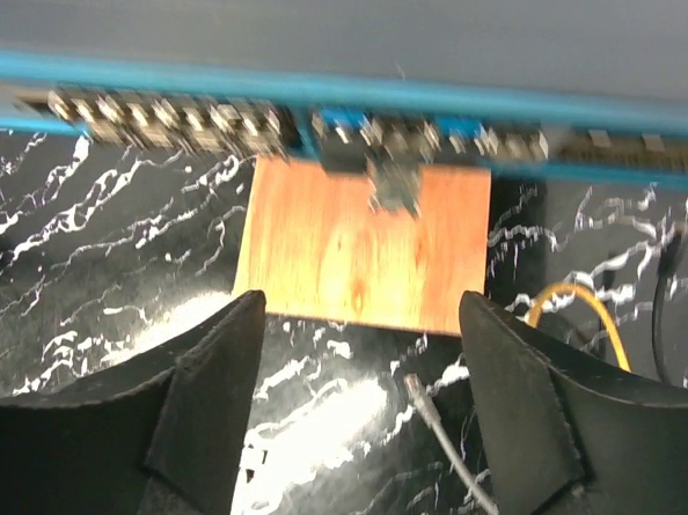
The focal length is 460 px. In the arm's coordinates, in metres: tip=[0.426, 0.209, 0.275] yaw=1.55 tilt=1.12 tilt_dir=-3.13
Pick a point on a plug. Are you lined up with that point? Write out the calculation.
Plug: at (394, 185)
Where the gripper would land, going straight down: (384, 337)
Gap right in the picture ≈ 0.011 m
Gap up in the picture ≈ 0.028 m
Picture right, in the arm's axes = (cos(yaw), sin(yaw)) = (cos(1.55), sin(1.55)) = (0.021, 1.000)
Picture up, in the arm's axes = (-sin(yaw), cos(yaw)) = (-1.000, 0.021)
Move = gap right · picture right + gap up · picture up = 0.011 · (0.021, 1.000) + 0.028 · (-1.000, 0.021) = (-0.028, 0.012) m
Goal = tip + move = (0.426, 0.209) + (-0.028, 0.012) = (0.398, 0.221) m
Length of the move = √((-0.028)² + 0.012²) = 0.030 m
Lined up (within 0.02 m)? 0.030 ≥ 0.02, so no
